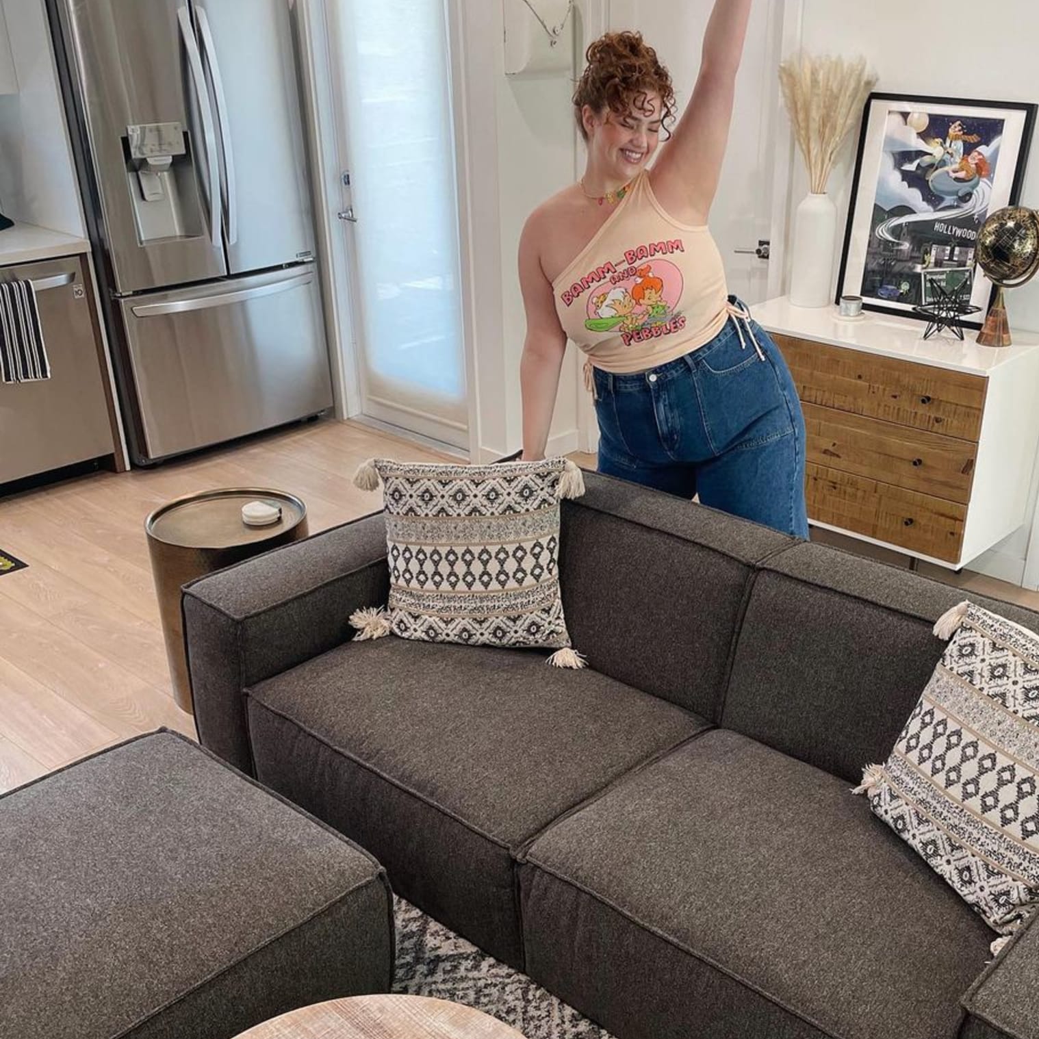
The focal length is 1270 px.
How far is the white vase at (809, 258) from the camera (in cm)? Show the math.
Edge pixels: (815, 193), (809, 309)
True span: about 36.0 cm
Span in the image = sqrt((815 - 809)^2 + (309 - 193)^2) = 116 px
Distance = focal length * true span / span in the image = 1270 * 36.0 / 116 = 394.1 cm
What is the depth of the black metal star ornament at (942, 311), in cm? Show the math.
Edge pixels: (928, 281), (928, 340)
True span: about 17.4 cm
Span in the image = 340 - 281 = 59 px
Distance = focal length * true span / span in the image = 1270 * 17.4 / 59 = 374.5 cm
